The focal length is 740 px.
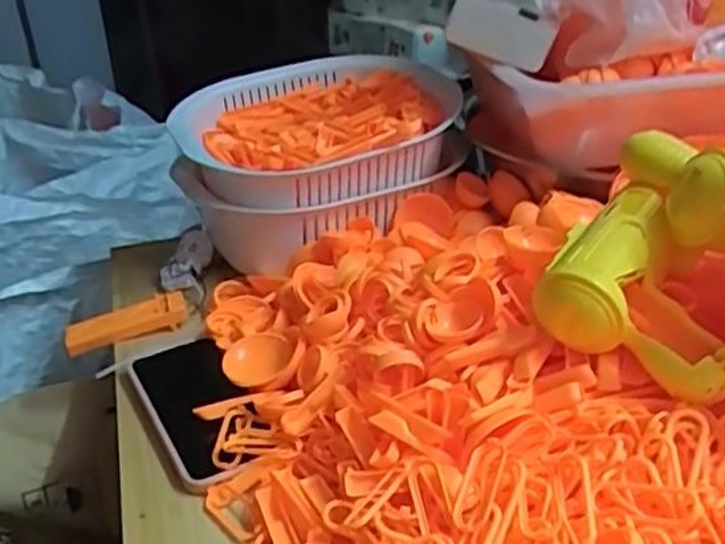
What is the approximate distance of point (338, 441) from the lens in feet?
1.641

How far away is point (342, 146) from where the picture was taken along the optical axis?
2.269 ft

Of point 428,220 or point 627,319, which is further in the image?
point 428,220

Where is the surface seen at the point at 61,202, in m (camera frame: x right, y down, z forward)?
(-0.432, -0.100, 1.053)

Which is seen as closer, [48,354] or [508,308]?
[508,308]

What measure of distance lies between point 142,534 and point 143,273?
1.218ft

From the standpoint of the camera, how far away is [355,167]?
67.6 centimetres

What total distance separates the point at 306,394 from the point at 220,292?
206 millimetres

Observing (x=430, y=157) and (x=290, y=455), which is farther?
(x=430, y=157)

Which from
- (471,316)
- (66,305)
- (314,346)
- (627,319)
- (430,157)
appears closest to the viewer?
(627,319)

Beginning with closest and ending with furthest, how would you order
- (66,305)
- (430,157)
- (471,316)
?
1. (471,316)
2. (430,157)
3. (66,305)

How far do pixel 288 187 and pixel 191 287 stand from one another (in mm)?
155

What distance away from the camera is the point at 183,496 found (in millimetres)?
508

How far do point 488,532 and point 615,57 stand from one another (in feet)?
1.373

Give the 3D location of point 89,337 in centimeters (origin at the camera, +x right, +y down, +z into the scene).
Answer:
(-25.2, 6.1, 67.8)

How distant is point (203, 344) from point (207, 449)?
11.8 centimetres

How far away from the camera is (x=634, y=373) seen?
449 mm

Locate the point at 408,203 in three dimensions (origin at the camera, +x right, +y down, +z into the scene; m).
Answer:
(0.044, -0.066, 0.719)

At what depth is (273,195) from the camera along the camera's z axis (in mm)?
680

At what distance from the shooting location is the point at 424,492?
16.76 inches

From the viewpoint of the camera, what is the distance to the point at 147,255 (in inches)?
32.89

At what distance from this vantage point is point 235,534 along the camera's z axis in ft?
1.578

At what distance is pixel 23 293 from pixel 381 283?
0.461 m
